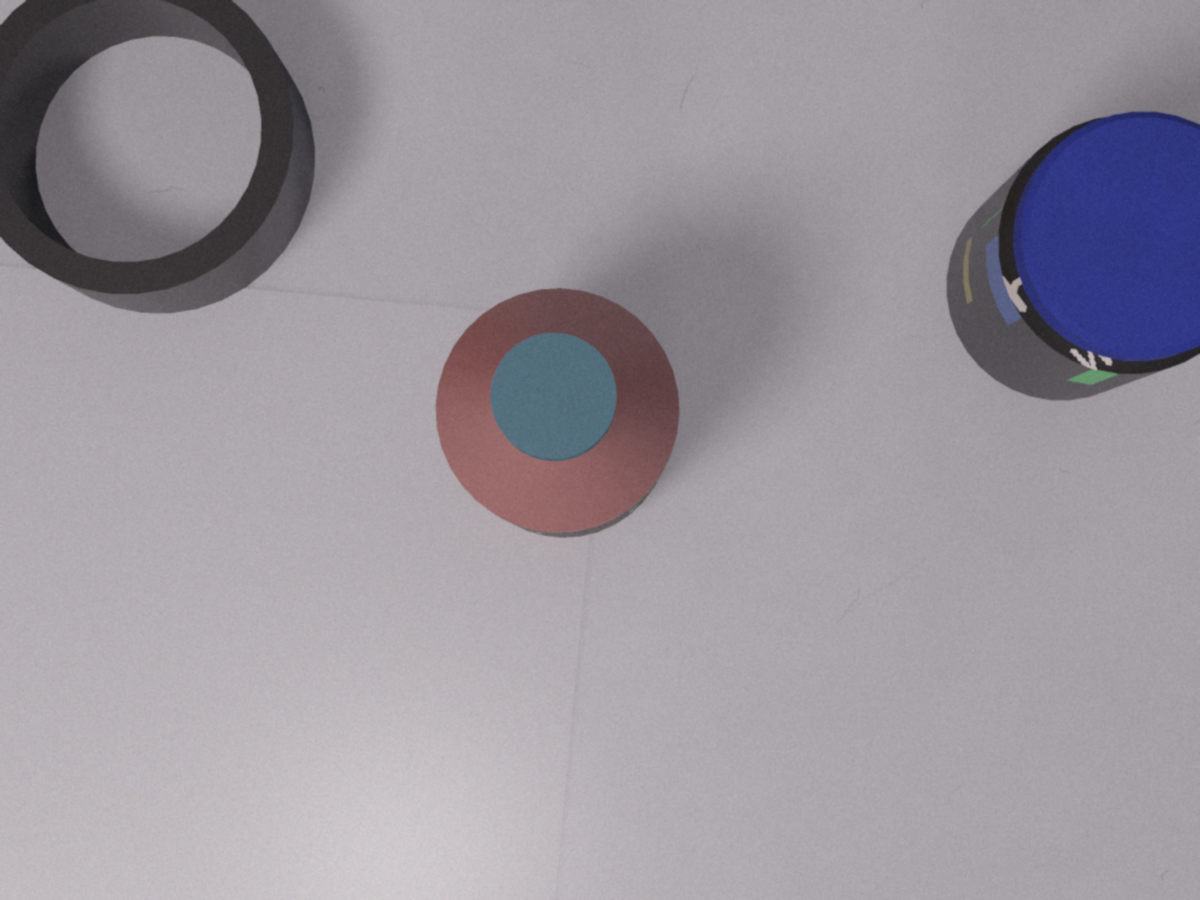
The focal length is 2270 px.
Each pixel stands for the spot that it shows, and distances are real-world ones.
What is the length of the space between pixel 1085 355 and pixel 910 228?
0.11 m

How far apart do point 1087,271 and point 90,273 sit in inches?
10.85

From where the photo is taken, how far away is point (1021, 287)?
591mm

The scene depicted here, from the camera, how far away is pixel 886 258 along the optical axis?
2.269 ft

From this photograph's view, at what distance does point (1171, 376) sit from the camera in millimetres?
689

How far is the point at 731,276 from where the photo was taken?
0.69m

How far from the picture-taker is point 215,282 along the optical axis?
66.1 cm

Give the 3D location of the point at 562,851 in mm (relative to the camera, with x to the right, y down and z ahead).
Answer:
(-11, 120, 682)

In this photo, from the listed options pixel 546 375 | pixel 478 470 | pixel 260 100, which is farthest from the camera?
pixel 260 100

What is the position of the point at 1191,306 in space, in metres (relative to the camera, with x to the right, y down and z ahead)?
(0.149, -0.036, 0.573)

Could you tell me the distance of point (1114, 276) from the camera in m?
0.57

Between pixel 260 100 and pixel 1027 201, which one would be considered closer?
pixel 1027 201

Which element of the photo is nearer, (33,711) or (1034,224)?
(1034,224)

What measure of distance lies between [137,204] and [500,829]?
0.22 meters

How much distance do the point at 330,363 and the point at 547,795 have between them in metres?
0.15

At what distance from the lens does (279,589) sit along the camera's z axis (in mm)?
686

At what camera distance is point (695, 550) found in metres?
0.69
